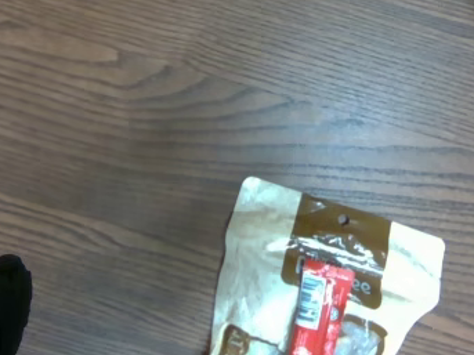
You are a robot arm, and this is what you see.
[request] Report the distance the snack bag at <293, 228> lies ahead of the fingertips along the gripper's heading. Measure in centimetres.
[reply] 18.2
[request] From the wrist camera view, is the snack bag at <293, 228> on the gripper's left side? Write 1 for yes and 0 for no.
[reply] 0
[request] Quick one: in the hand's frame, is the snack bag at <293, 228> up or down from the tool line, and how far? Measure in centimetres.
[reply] 13.4 down
